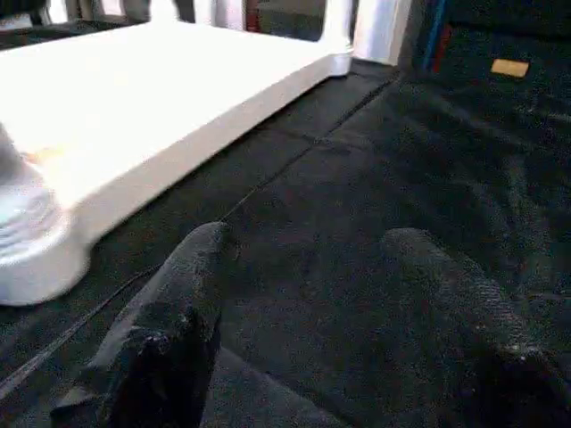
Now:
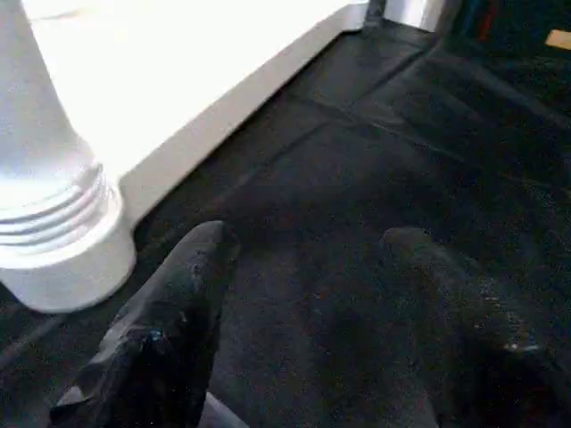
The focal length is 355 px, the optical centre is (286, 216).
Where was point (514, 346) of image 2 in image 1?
on the gripper
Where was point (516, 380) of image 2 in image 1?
on the gripper
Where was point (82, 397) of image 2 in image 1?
on the gripper
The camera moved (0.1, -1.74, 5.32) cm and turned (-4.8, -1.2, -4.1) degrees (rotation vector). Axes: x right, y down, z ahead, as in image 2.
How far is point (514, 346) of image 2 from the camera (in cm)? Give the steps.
Same point in image 1: it moves with the camera, so can't triangulate
Estimated depth ≈ 6.1 cm
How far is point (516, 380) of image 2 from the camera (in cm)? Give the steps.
Same point in image 1: it moves with the camera, so can't triangulate
Estimated depth ≈ 5.9 cm
